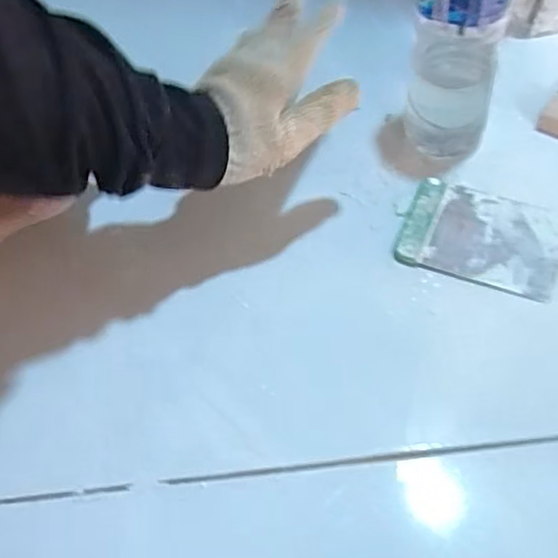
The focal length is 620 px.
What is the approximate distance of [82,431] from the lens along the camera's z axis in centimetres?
42.2

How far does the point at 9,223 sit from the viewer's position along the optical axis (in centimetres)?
44.2

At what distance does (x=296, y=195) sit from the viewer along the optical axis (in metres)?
0.510

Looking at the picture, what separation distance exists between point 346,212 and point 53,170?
0.237m

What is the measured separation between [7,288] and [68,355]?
3.43 inches

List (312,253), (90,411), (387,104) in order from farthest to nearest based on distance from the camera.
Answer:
(387,104) > (312,253) > (90,411)

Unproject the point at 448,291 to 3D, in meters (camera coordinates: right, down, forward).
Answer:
(0.120, 0.009, 0.448)

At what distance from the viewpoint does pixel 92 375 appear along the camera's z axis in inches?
17.43

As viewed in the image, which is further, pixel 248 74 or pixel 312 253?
pixel 312 253

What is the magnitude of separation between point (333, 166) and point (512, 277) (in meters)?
0.167

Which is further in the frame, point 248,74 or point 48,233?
point 48,233

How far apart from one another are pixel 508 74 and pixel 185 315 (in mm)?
354

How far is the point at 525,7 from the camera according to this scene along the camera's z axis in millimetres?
553

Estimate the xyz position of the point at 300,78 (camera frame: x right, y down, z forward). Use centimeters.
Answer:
(1.4, -13.2, 41.1)

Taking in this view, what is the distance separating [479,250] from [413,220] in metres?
0.052

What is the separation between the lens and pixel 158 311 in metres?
0.464

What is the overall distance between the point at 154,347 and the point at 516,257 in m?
0.267

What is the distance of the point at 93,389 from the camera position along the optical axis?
0.439 m

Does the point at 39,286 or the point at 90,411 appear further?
the point at 39,286

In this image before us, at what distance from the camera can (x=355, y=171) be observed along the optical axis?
1.680 ft

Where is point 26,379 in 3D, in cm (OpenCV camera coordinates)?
(-18.6, 7.4, 44.7)

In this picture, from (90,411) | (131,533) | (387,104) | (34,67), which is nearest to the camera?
(34,67)

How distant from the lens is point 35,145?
12.58 inches
